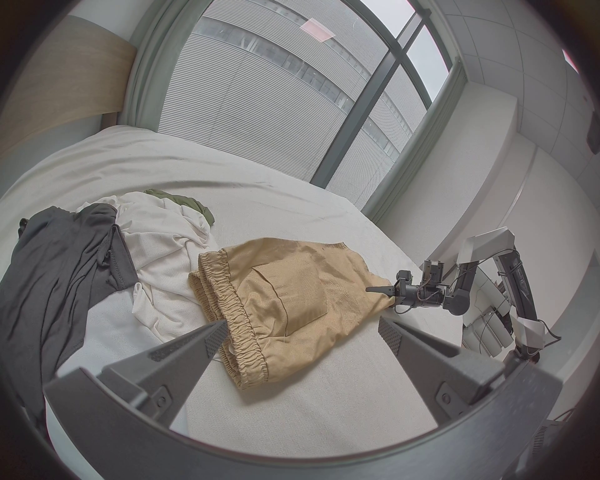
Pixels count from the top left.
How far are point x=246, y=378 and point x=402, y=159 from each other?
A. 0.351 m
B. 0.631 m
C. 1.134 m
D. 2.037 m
D.
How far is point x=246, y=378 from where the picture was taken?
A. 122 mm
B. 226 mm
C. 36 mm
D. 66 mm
A.
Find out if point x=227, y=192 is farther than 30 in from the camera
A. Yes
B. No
B.
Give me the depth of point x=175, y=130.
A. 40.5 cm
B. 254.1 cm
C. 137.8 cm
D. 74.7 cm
D.
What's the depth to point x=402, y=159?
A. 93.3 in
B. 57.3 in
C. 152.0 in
B.
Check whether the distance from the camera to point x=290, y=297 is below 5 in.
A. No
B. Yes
A.
